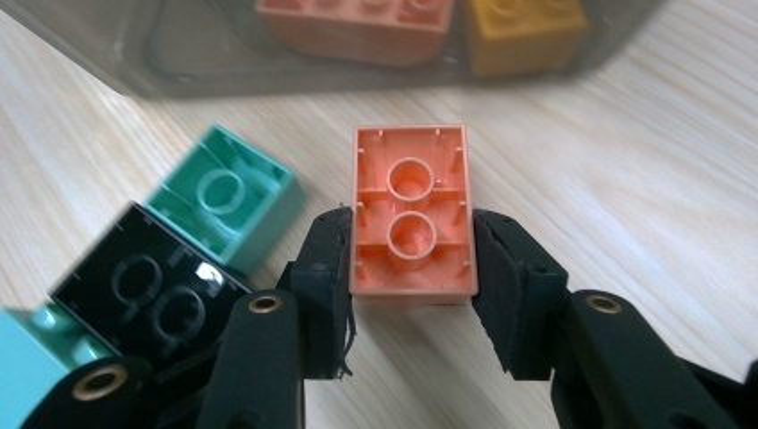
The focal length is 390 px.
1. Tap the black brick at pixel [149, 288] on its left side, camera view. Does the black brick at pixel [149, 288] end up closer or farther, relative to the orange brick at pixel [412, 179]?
closer
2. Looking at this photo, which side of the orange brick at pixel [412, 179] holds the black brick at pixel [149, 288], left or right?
left
